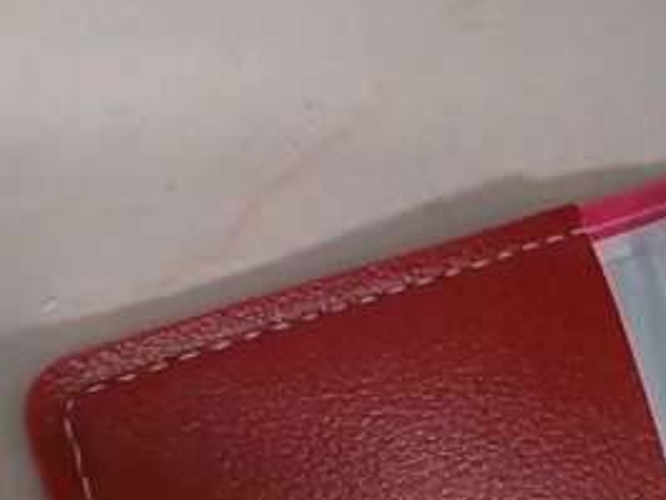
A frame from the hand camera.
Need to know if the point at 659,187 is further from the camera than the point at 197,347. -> yep
